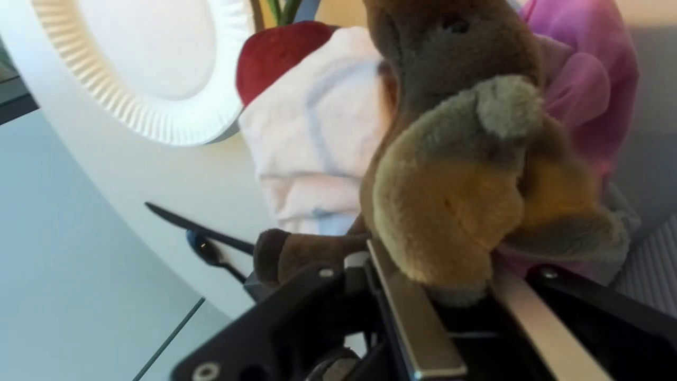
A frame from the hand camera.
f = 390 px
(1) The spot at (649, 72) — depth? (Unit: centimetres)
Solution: approx. 21.4cm
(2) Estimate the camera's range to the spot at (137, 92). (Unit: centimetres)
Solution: approx. 38.4cm
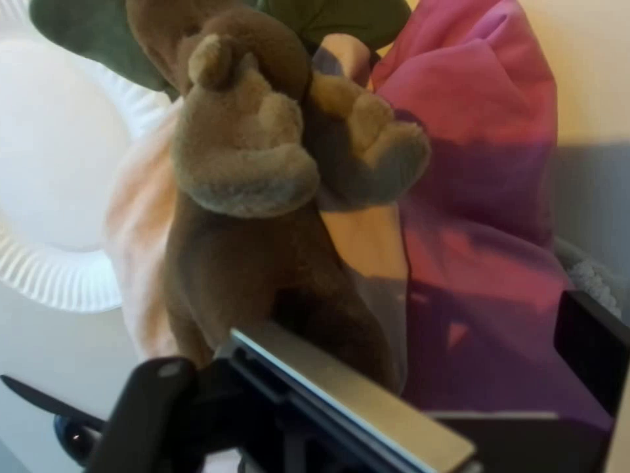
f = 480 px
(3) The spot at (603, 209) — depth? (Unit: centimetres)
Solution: approx. 21.9cm
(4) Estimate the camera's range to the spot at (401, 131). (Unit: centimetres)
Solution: approx. 13.4cm
